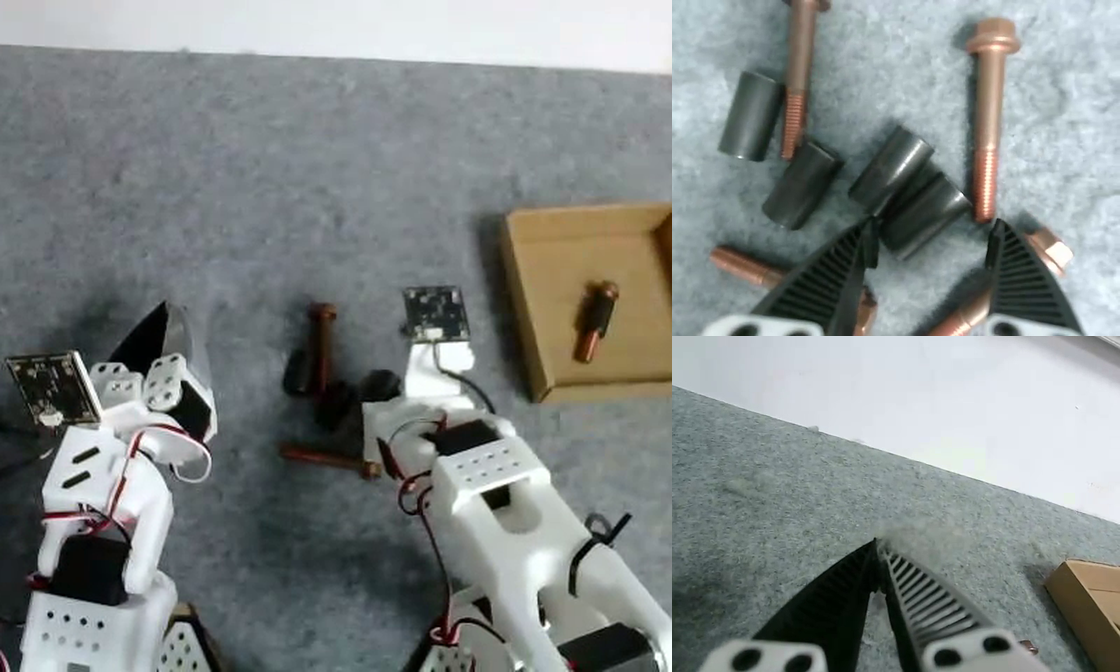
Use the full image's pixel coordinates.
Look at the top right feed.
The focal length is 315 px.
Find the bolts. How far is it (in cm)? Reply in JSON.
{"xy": [990, 105], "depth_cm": 11.5}
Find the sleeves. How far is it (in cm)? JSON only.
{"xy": [802, 183], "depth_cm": 11.7}
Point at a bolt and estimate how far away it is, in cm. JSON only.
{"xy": [798, 70], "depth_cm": 12.5}
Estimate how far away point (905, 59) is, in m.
0.126
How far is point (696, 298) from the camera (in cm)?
13.6
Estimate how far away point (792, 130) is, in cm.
12.7
